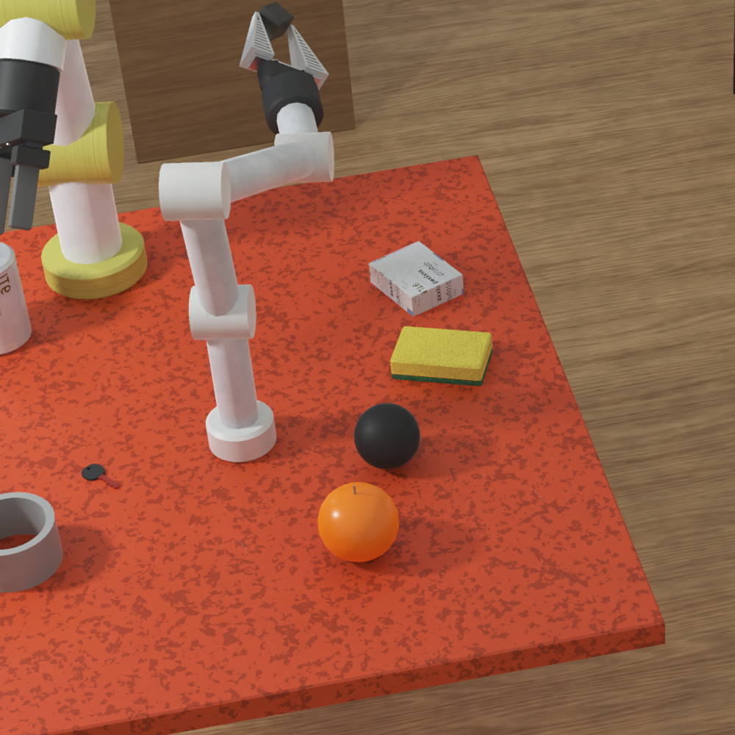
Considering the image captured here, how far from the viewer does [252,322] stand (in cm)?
215.7

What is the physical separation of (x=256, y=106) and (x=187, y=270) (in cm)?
137.9

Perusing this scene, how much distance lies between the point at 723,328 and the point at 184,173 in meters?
1.531

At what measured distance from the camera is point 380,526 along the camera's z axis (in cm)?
205.8

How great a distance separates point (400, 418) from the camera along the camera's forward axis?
216.8 centimetres

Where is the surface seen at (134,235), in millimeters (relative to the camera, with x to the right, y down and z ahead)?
(-269, -152, 2521)

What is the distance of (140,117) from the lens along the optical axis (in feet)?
12.551

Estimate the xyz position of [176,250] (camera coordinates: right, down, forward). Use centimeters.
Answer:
(-22.2, -13.7, 255.2)

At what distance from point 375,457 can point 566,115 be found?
1.838m

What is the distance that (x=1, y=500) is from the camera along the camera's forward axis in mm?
2145

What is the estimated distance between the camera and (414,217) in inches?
100.91

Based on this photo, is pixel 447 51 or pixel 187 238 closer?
pixel 187 238

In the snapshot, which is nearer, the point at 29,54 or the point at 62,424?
the point at 29,54

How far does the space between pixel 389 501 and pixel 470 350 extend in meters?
0.286

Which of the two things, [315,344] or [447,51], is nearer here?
[315,344]

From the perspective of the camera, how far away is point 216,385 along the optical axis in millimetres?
2196

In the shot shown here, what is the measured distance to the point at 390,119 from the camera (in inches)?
154.82
